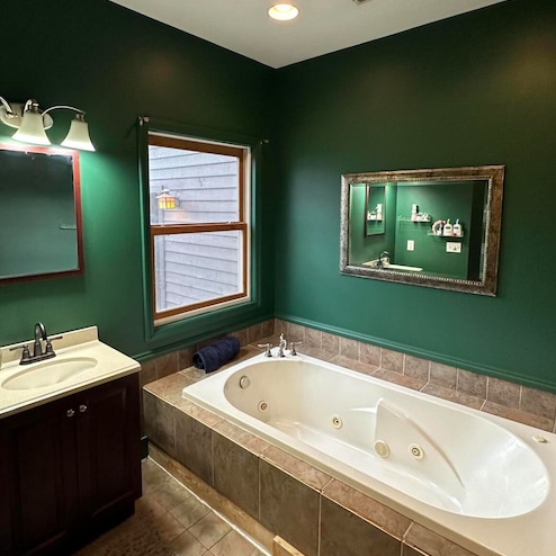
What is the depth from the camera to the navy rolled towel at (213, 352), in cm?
260.4
